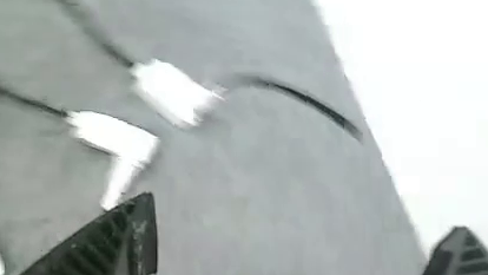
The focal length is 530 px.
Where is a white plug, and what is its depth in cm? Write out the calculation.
Location: (178, 98)
Endpoints: (132, 68), (203, 114)
Apparent size = √((203 − 132)² + (114 − 68)²) = 85 px
Physical size ≈ 6.6 cm
Distance = focal length × physical size ÷ apparent size = 530 × 6.6 ÷ 85 = 41.2 cm
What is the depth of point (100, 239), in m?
0.107
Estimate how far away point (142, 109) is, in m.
0.390
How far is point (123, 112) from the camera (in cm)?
38.2
